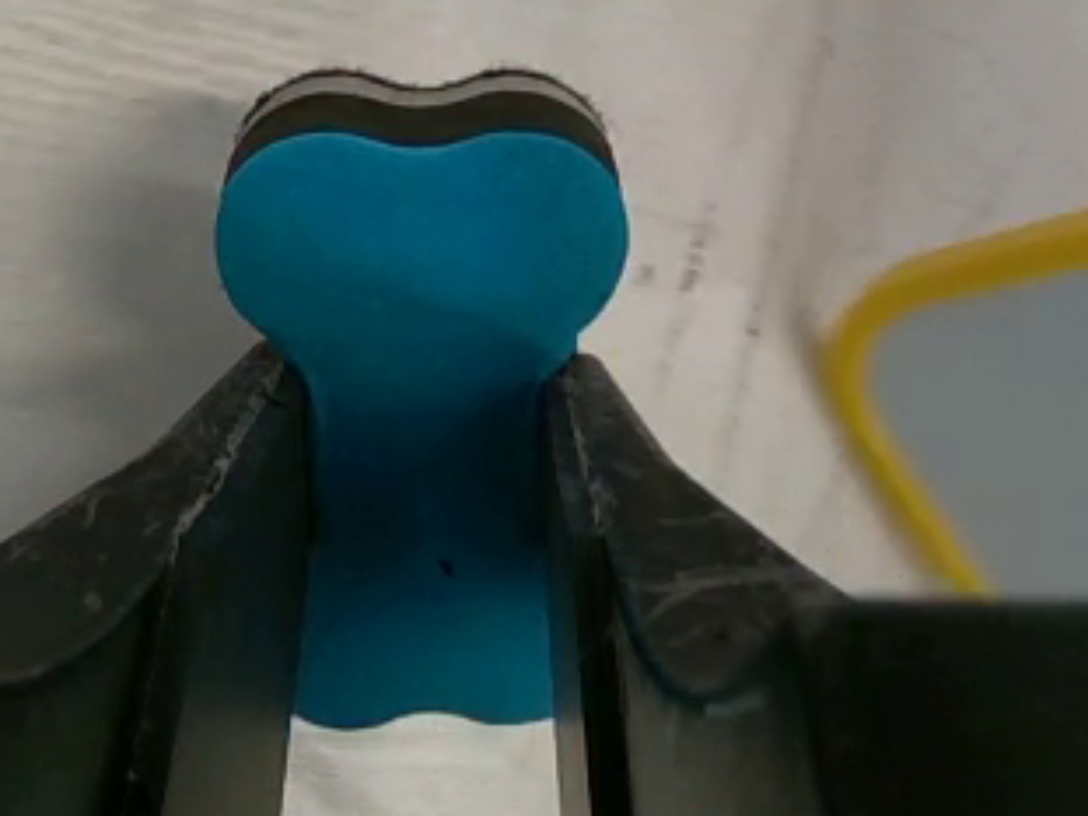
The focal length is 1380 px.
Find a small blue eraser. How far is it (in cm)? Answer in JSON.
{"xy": [421, 320], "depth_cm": 13.0}
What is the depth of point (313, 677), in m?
0.147
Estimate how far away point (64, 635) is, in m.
0.073
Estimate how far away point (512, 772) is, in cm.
18.6
